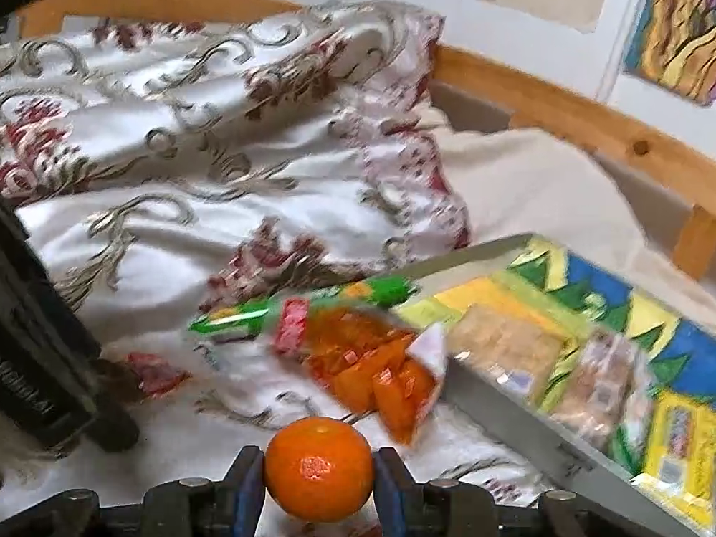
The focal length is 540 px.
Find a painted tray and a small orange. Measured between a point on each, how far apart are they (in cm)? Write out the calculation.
Painted tray: at (513, 412), depth ≈ 28.6 cm
Small orange: at (320, 468), depth ≈ 13.4 cm
Difference in the image plane ≈ 10.9 cm
Depth difference = 28.6 - 13.4 = 15.2 cm
Straight-line distance = √(difference in the image plane² + depth difference²) = √(10.9² + 15.2²) = 18.7 cm
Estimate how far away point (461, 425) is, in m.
0.310
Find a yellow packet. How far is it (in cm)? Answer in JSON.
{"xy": [678, 447], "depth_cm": 27.0}
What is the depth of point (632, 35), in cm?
52.1
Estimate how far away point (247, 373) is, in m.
0.301
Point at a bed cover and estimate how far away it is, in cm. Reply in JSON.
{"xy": [170, 239], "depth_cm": 32.9}
